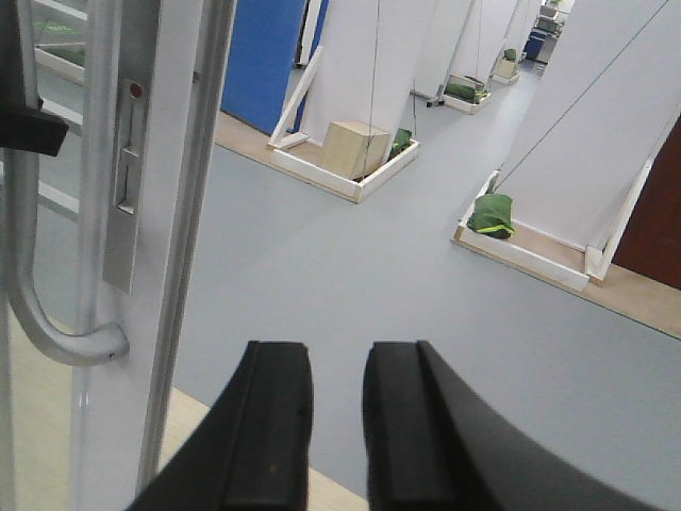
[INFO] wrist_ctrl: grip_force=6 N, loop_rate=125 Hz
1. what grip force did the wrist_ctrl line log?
It logged a grip force of 6 N.
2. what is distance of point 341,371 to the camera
155 centimeters
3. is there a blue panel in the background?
Yes, near the top left.
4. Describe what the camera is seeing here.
A gripper's dark fingers point at a grey floor, with a metal door and curved handle on the left and white partition panels on wooden bases behind.
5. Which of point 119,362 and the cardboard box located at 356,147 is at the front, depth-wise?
point 119,362
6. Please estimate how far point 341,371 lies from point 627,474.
88 centimeters
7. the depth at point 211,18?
37 centimeters
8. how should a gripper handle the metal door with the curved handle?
Grip the curved handle firmly and swing the door slowly, keeping clear of its edge.
